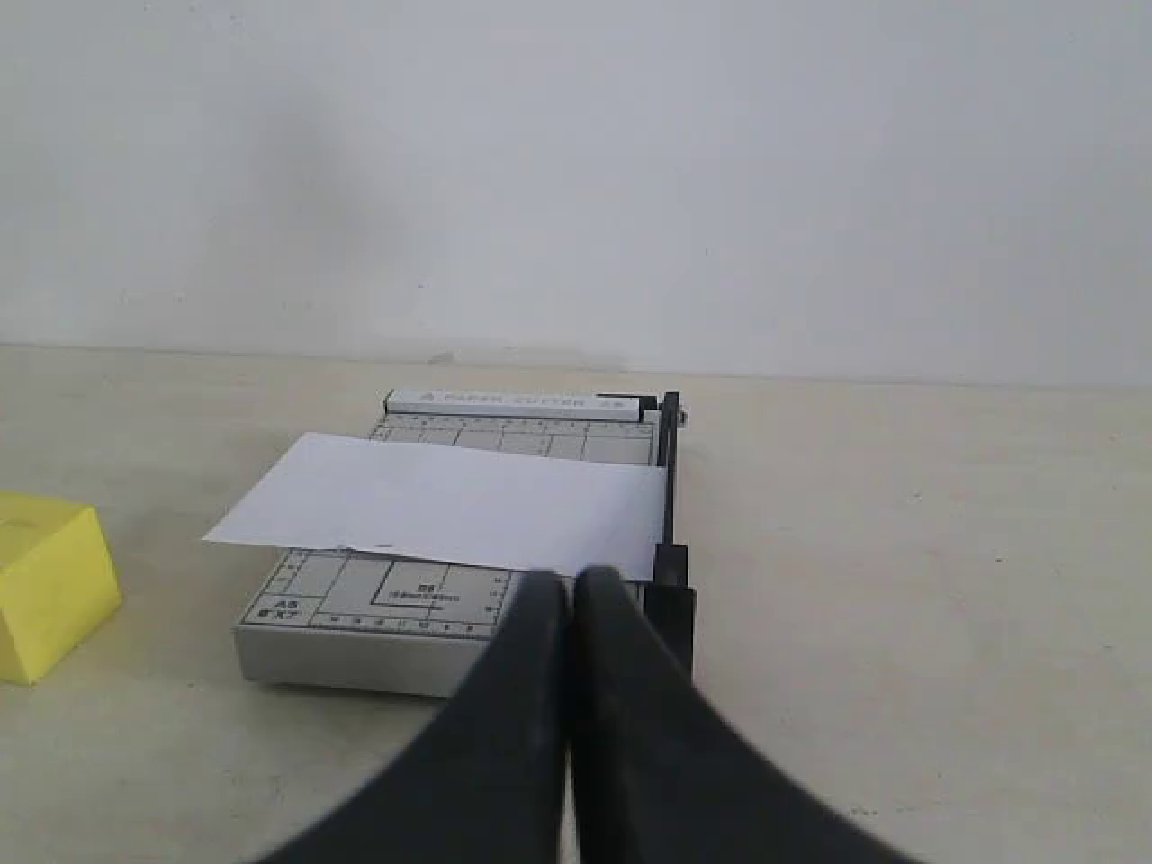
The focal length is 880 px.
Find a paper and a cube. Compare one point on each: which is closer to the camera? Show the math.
Paper: pixel (510, 512), depth ≈ 46.6 cm
Cube: pixel (58, 576), depth ≈ 42.2 cm
Comparison: 42.2 < 46.6
Closer to the camera: cube
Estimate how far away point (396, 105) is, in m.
0.646
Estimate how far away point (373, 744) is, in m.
0.377
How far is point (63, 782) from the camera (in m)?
0.364
